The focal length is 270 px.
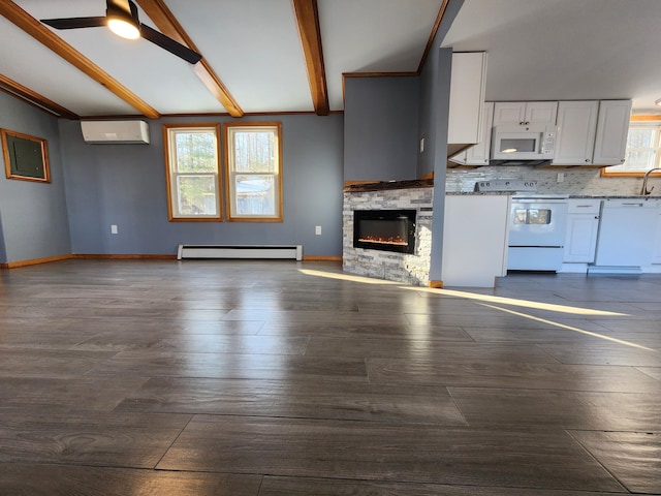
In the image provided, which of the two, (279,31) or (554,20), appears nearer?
(554,20)

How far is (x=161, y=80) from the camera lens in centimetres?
312

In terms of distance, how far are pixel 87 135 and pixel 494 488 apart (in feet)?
18.0

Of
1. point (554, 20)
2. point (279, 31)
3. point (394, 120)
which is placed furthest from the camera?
point (394, 120)

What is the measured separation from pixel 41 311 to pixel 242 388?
1.79 meters

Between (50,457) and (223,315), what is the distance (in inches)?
40.8

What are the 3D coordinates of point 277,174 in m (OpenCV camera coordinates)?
(-0.79, -1.09, 4.01)

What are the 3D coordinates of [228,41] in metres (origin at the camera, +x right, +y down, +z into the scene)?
(-0.96, -1.95, 2.56)

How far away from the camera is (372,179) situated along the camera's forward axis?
326 centimetres

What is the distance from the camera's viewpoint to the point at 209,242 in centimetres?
416

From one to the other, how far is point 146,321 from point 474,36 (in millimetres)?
3113

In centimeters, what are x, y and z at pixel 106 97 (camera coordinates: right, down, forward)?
(-287, -193, 347)

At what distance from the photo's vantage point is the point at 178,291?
230cm

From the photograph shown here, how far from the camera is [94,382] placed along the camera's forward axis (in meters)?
1.04

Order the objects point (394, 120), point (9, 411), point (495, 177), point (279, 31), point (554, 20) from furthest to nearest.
point (495, 177), point (394, 120), point (279, 31), point (554, 20), point (9, 411)

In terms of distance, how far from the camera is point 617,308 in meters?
1.95

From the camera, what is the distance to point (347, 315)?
69.5 inches

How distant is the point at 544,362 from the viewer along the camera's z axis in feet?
3.96

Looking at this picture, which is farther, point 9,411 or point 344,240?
point 344,240

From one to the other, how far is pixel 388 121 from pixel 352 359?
2826 millimetres

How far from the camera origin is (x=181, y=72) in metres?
2.99

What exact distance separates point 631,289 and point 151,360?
3.79m

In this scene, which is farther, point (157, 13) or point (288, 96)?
point (288, 96)
